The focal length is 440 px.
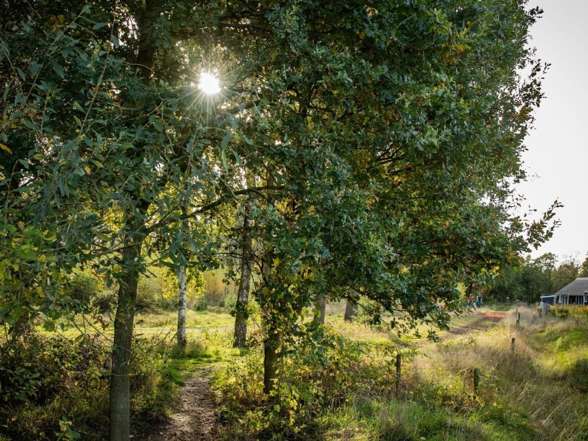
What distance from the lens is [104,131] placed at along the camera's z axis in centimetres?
446

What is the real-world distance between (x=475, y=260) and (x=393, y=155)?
2631 millimetres

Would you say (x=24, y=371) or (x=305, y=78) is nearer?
(x=24, y=371)

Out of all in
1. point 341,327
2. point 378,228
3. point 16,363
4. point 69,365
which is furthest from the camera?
point 341,327

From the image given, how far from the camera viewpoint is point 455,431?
23.8ft

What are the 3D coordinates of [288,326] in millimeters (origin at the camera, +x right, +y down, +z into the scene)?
(-59, 1339, 5667)

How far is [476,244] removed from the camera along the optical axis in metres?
5.65

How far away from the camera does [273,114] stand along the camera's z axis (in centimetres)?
494

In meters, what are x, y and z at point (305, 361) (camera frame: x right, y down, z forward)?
(0.17, 1.97, 6.26)

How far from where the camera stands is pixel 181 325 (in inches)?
559

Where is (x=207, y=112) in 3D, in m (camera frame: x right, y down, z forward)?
(-0.74, -0.93, 3.81)

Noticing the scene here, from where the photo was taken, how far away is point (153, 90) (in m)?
4.63

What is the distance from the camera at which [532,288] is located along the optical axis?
213 feet

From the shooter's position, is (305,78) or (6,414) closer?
(305,78)

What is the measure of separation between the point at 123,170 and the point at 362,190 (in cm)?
297

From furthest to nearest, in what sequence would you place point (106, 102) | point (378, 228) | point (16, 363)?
point (16, 363), point (378, 228), point (106, 102)

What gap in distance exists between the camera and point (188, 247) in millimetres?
4920

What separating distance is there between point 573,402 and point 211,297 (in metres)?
27.9

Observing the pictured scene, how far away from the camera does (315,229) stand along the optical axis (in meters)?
4.67

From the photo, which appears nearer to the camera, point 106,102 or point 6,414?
point 106,102

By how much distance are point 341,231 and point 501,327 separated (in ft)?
79.7

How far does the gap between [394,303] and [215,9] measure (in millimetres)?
4416

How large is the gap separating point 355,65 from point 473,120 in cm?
234
